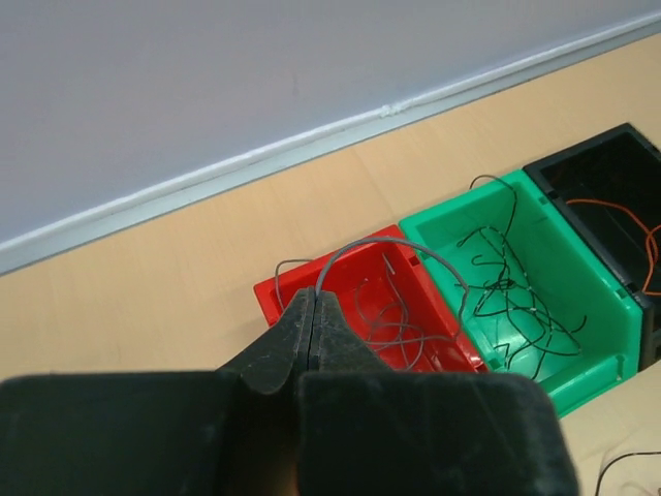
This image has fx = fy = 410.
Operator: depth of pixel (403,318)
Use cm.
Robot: 33.2 cm
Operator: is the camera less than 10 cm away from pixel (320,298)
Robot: Nope
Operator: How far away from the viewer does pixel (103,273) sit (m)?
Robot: 0.379 m
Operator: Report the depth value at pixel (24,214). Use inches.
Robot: 15.0 in
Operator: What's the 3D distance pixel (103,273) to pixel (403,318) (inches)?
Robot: 11.0 in
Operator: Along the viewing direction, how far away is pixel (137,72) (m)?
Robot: 0.318 m
